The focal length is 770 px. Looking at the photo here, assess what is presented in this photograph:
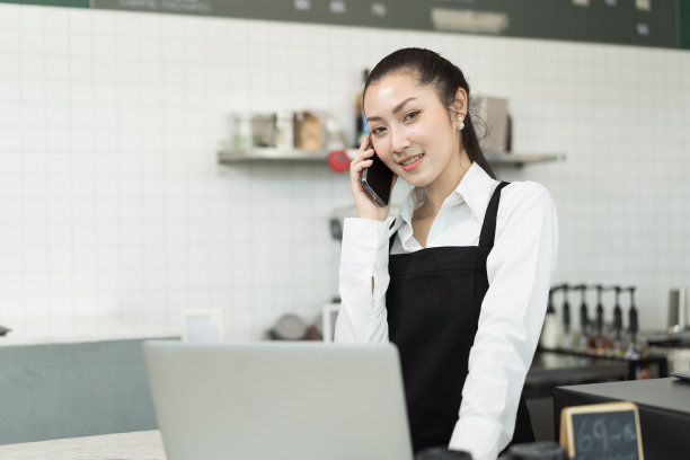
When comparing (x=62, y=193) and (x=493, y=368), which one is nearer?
(x=493, y=368)

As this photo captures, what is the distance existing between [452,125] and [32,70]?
2.23 metres

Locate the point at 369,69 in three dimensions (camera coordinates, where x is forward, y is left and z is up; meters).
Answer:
(3.61, -0.11, 0.75)

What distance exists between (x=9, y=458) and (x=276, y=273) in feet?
7.05

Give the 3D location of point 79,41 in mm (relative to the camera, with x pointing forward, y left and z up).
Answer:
(3199, 1102, 784)

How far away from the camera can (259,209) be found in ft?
11.4

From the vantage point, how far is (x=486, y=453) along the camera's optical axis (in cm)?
113

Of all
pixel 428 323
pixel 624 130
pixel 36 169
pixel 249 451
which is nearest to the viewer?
pixel 249 451

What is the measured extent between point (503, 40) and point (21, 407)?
9.17ft

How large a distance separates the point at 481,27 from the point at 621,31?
0.85m

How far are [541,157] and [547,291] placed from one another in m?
2.52

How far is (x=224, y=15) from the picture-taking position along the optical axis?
342cm

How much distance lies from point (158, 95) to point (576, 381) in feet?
7.20

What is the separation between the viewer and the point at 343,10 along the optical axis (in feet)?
11.8

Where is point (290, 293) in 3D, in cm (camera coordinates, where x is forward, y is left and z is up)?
(351, 25, -29)

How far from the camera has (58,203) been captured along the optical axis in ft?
10.4

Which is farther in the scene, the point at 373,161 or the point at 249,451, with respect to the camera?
the point at 373,161

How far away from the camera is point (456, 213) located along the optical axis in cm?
154

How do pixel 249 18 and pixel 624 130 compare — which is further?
pixel 624 130

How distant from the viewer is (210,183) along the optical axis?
3.39 meters

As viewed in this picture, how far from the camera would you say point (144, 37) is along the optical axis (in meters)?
3.30

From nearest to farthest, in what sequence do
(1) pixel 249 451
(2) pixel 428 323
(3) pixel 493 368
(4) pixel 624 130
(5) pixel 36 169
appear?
(1) pixel 249 451 < (3) pixel 493 368 < (2) pixel 428 323 < (5) pixel 36 169 < (4) pixel 624 130

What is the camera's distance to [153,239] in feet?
10.8
